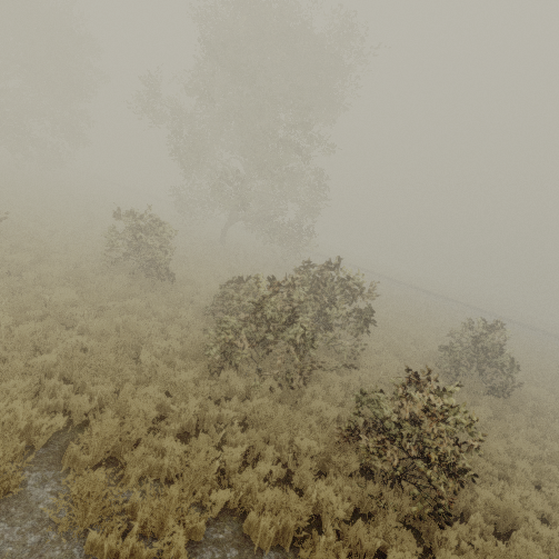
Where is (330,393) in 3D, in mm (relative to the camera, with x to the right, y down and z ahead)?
(1421, 3061, 9716)

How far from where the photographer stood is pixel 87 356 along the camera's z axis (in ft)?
28.4

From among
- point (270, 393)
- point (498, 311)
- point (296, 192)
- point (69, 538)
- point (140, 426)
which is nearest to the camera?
point (69, 538)

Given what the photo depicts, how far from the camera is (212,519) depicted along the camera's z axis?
5642 mm

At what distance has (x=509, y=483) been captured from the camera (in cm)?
853

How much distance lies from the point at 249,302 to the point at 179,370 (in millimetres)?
2257

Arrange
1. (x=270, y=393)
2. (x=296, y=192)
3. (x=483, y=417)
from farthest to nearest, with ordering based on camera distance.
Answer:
(x=296, y=192)
(x=483, y=417)
(x=270, y=393)

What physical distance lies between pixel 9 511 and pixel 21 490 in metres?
0.33

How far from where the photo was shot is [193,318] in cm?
1220

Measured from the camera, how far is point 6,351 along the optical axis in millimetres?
7791

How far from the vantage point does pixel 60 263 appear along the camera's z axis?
563 inches

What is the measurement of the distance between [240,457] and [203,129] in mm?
24852

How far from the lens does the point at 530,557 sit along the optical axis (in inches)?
233

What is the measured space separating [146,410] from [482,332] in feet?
40.6

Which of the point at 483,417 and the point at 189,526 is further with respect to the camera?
the point at 483,417

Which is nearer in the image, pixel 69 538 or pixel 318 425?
pixel 69 538

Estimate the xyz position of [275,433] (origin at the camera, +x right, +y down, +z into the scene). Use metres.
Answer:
(-0.06, 3.23, 7.76)

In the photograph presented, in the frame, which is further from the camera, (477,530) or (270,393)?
(270,393)

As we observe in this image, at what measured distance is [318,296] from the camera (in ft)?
37.3

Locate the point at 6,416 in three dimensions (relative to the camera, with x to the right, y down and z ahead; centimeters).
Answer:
(-397, 197, 572)

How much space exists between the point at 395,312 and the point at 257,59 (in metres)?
19.9
